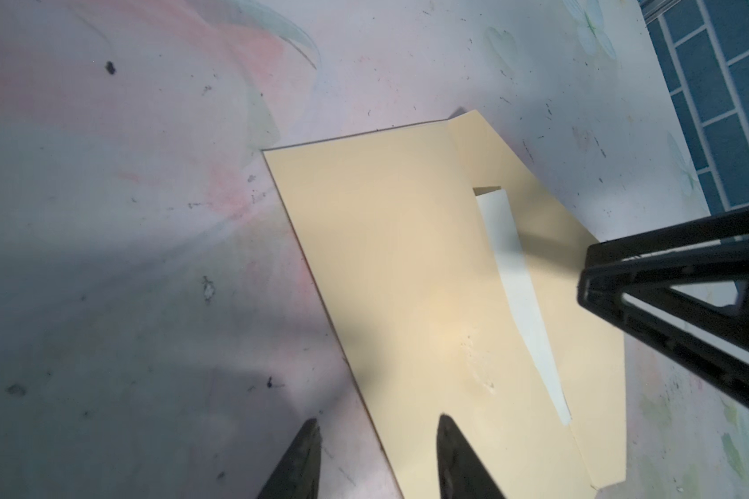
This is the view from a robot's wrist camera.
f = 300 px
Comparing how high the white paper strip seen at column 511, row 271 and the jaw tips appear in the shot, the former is higher.
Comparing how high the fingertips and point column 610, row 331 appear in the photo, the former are lower.
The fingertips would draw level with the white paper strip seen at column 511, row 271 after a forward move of 89 millimeters.
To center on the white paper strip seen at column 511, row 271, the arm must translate right.
